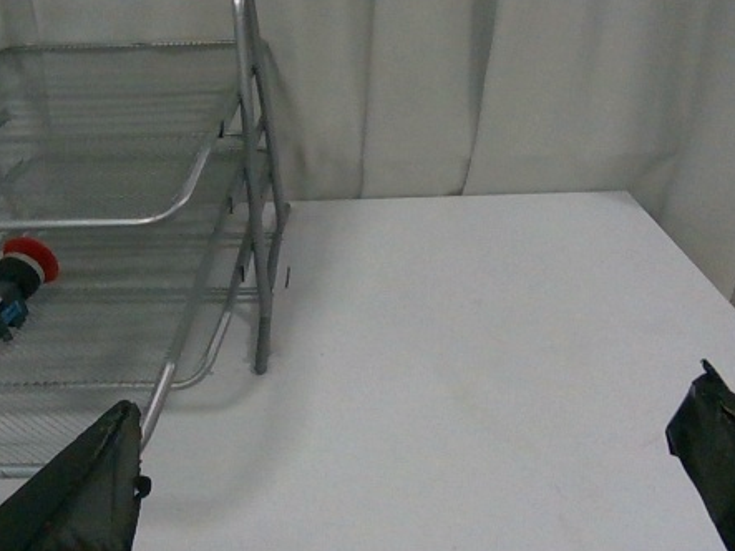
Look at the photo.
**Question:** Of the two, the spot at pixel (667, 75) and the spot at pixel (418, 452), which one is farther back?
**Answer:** spot at pixel (667, 75)

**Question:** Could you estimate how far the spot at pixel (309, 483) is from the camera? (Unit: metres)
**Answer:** 0.421

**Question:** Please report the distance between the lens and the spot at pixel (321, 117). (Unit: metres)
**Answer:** 0.687

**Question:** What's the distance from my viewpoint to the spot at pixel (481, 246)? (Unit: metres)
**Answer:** 0.666

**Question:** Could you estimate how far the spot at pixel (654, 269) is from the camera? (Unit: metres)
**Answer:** 0.634

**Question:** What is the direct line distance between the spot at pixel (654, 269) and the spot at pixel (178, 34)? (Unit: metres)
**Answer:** 0.505

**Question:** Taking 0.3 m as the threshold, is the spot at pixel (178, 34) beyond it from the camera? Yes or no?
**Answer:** yes

